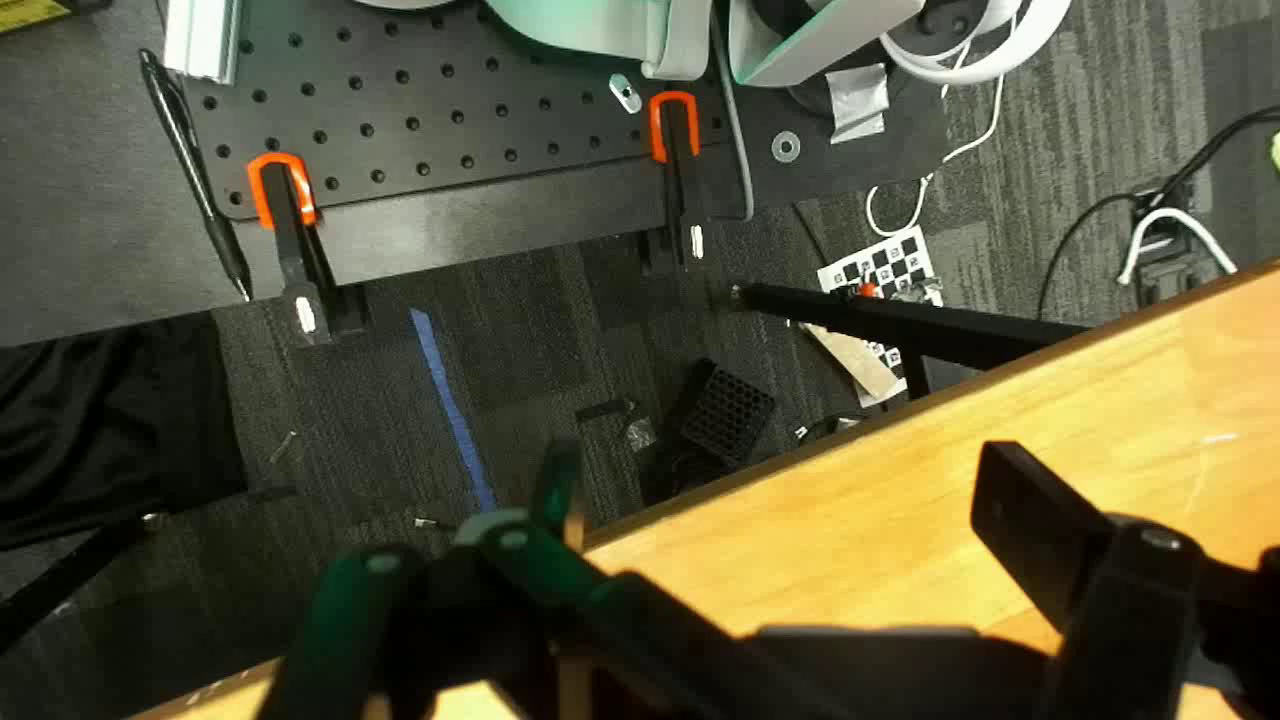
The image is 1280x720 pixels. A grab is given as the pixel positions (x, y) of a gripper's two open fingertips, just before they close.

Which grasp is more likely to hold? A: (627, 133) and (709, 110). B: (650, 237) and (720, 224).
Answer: B

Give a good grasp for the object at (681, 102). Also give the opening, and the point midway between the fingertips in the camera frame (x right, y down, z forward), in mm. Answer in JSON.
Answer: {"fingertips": [[639, 208], [724, 182]], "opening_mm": 56, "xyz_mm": [24, -105, 453]}

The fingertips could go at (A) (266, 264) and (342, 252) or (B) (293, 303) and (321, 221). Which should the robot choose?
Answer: A

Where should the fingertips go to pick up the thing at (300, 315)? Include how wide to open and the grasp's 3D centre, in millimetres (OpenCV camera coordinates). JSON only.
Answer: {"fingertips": [[269, 256], [335, 246]], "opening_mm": 36, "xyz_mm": [-192, -64, 413]}

